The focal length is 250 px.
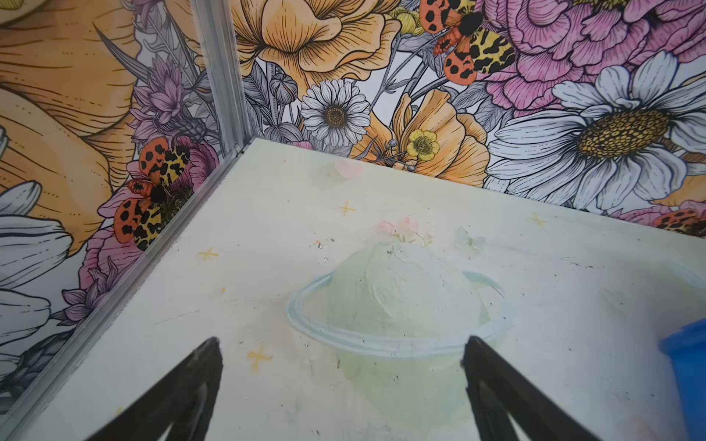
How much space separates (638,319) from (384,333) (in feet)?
1.121

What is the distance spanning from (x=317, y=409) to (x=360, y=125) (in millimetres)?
404

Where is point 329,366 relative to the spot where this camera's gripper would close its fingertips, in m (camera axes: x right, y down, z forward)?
(-0.015, 0.094, 0.155)

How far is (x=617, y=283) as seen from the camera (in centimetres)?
35.9

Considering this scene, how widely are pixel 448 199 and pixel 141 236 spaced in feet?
1.572

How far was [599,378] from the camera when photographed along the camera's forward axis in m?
0.270

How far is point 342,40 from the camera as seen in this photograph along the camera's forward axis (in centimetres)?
38.0

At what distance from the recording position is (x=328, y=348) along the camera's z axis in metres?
0.261

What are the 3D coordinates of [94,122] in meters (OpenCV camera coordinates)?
(-0.259, -0.088, 0.255)

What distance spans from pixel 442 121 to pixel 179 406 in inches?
18.17

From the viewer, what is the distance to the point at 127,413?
0.060m

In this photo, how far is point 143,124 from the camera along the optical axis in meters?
0.312

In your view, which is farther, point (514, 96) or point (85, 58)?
point (514, 96)

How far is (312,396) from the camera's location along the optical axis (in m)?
0.232

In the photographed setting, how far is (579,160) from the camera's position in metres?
0.422

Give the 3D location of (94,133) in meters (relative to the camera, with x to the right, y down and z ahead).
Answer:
(-0.262, -0.078, 0.258)

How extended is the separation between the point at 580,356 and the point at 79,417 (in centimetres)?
49.6

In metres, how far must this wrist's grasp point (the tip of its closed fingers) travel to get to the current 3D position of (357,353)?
0.188

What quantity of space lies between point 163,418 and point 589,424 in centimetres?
36.5

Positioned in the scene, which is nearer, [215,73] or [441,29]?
[441,29]

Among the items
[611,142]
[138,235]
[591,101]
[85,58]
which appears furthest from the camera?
[611,142]

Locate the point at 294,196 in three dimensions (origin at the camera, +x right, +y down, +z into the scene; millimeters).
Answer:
(-83, -26, 400)

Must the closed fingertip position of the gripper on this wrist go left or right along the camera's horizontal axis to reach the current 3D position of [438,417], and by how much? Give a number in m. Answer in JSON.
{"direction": "right", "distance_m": 0.088}

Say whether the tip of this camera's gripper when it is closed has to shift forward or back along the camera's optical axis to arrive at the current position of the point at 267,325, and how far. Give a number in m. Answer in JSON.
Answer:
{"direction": "forward", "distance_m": 0.175}

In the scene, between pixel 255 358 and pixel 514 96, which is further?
pixel 514 96

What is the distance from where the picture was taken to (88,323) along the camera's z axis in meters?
0.290

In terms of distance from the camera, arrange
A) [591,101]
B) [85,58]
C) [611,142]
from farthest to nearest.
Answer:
[611,142] > [591,101] > [85,58]
